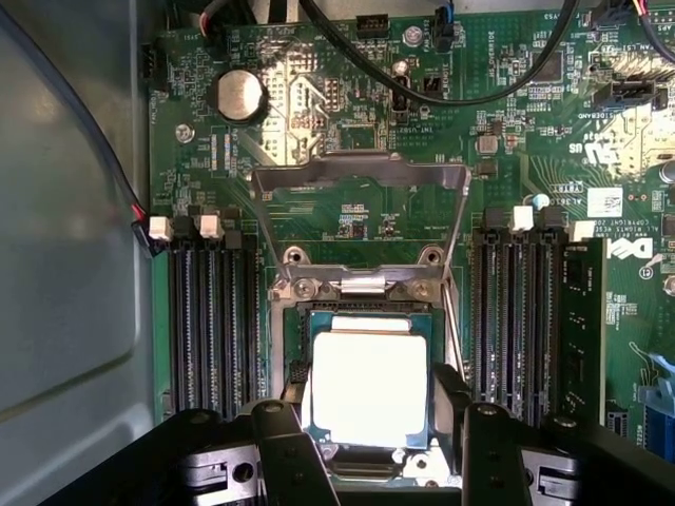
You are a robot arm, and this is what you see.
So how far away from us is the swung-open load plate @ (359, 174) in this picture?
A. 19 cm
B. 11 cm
B
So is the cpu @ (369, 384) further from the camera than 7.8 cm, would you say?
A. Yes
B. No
A
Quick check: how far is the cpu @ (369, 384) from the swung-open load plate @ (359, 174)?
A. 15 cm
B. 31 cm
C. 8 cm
C
